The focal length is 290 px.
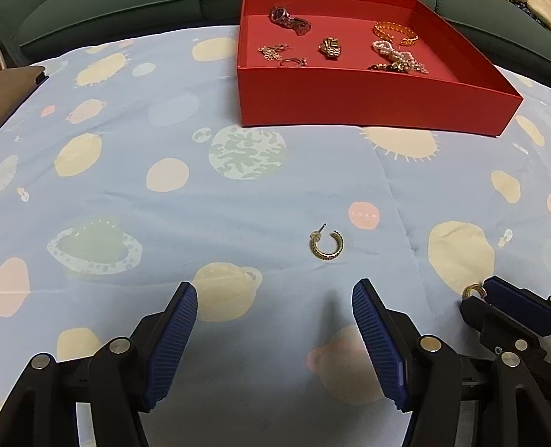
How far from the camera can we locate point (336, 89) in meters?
0.173

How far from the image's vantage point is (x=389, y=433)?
10.7 centimetres

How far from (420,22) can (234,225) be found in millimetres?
368

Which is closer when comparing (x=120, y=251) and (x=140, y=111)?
(x=120, y=251)

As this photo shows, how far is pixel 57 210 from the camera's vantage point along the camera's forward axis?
0.534 ft

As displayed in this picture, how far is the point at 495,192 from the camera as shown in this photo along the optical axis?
17.9 centimetres

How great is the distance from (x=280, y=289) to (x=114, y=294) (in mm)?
90

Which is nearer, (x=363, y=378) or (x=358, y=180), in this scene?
(x=363, y=378)

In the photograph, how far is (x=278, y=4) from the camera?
0.299m

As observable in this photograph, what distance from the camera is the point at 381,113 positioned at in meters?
0.192

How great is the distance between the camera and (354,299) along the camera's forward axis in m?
0.117

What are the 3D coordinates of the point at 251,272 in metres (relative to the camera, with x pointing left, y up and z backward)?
(0.012, -0.025, -0.149)

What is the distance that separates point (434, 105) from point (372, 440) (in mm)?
217

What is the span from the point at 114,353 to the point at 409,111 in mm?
223

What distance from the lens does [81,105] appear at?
0.220m

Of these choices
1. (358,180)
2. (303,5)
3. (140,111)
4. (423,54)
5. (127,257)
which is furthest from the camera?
(303,5)

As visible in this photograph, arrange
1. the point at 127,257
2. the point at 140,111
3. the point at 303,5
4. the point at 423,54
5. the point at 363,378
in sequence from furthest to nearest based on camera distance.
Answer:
the point at 303,5, the point at 423,54, the point at 140,111, the point at 127,257, the point at 363,378

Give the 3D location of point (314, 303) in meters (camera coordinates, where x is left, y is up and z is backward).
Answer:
(-0.019, -0.040, -0.141)

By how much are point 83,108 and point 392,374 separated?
0.983ft

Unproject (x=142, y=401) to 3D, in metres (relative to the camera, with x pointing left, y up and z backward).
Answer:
(0.035, -0.048, -0.062)

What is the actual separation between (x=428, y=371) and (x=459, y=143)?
0.203 metres

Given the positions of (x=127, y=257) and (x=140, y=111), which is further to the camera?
(x=140, y=111)

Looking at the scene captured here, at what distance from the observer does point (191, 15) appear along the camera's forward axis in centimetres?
66.3
